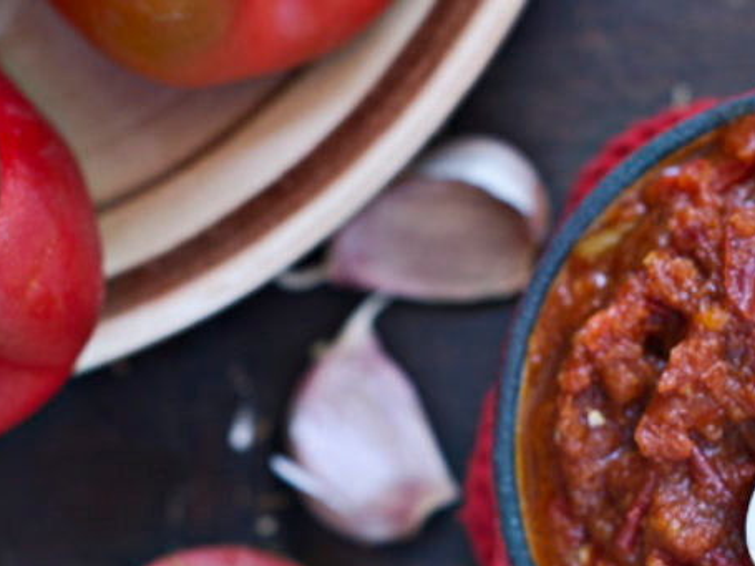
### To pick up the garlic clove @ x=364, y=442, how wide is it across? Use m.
Roughly 0.03 m

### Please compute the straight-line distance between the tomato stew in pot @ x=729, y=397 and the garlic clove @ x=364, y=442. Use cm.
Roughly 9 cm

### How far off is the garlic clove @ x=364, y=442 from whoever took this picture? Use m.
Roughly 0.37 m

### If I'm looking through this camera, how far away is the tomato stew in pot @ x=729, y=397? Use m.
Roughly 0.31 m

